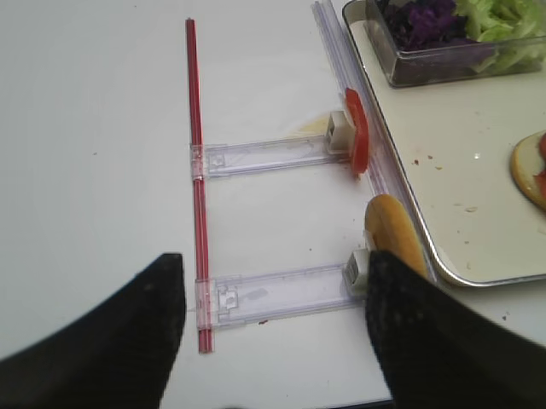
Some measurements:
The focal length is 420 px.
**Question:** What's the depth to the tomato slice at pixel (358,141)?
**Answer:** 0.354 m

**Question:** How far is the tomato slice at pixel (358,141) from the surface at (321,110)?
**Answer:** 0.101 m

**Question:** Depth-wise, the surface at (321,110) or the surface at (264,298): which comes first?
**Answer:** the surface at (264,298)

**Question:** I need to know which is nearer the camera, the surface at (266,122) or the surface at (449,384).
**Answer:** the surface at (449,384)

